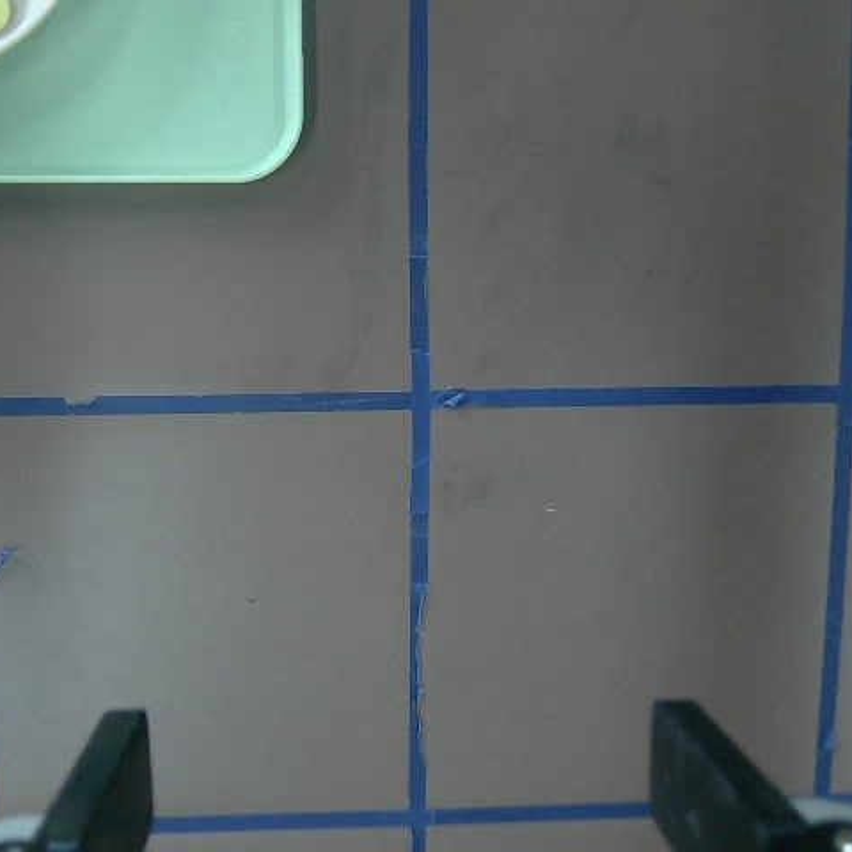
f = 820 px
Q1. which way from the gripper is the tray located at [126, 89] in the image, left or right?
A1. Left

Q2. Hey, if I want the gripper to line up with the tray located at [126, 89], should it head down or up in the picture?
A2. Up

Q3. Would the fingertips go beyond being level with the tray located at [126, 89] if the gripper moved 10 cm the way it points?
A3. No

